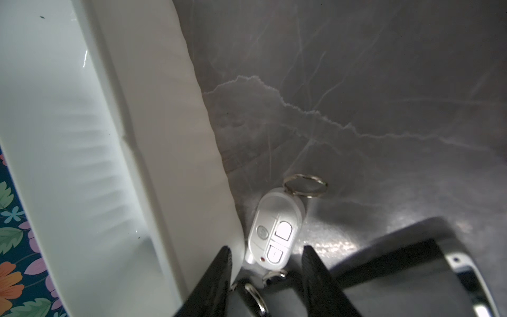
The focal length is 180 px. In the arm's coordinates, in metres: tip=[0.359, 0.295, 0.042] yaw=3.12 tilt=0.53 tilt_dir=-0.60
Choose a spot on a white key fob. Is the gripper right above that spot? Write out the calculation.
White key fob: pixel (278, 218)
Spot straight below the gripper: (273, 237)
Gap right in the image ≈ 0.003 m
Gap up in the image ≈ 0.012 m
Image right, in the arm's axes = (cos(yaw), sin(yaw)) = (cos(3.12), sin(3.12)) = (-1.000, 0.022)
Image up, in the arm's axes = (-sin(yaw), cos(yaw)) = (-0.022, -1.000)
Move = gap right × image right + gap up × image up = 0.003 × (-1.000, 0.022) + 0.012 × (-0.022, -1.000) = (-0.003, -0.012) m
Target = tip + move = (0.359, 0.295) + (-0.003, -0.012) = (0.356, 0.283) m
Distance to move = √((-0.003)² + (-0.012)²) = 0.012 m
Lined up (within 0.02 m)? 0.012 < 0.02, so yes
